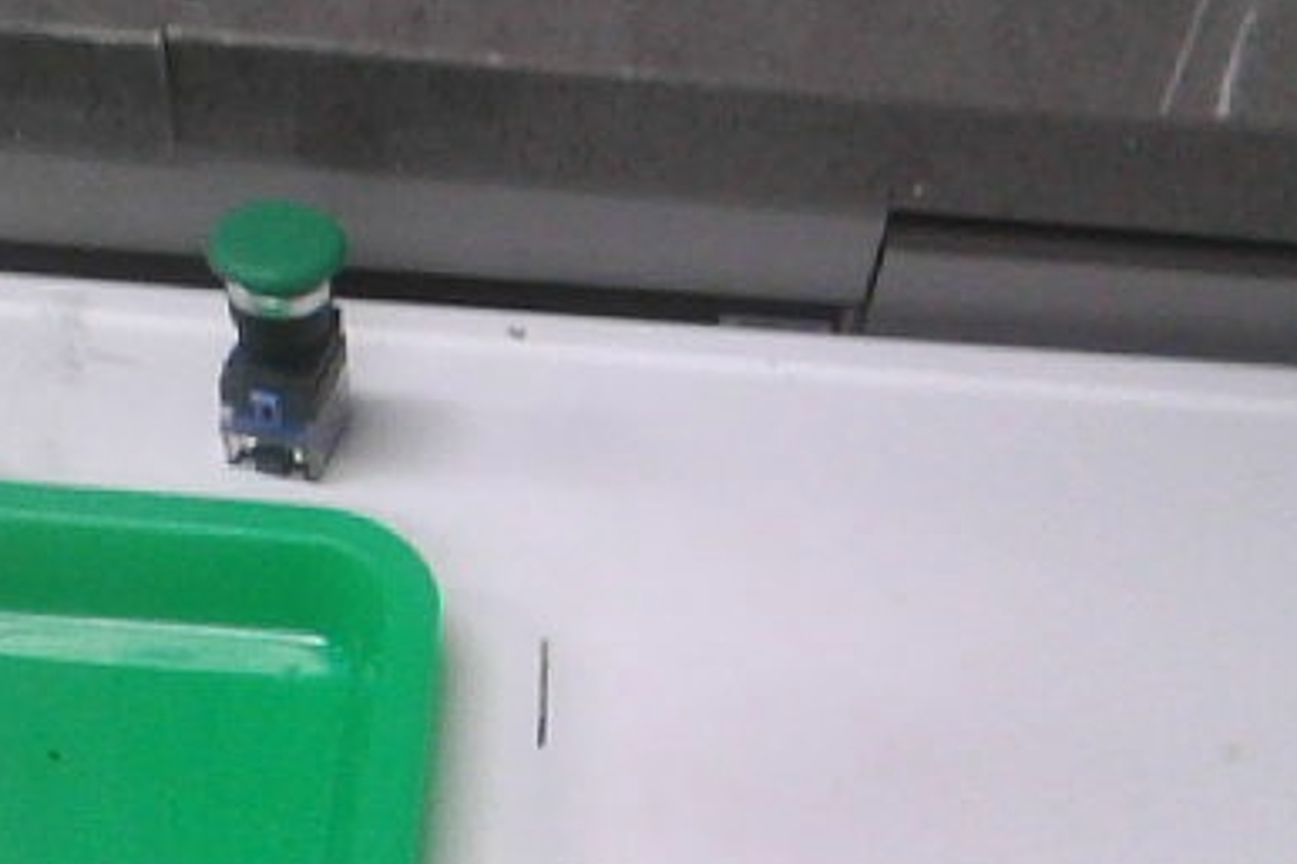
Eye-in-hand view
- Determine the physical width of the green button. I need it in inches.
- 1.4 inches
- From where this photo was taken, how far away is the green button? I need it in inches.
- 17.7 inches
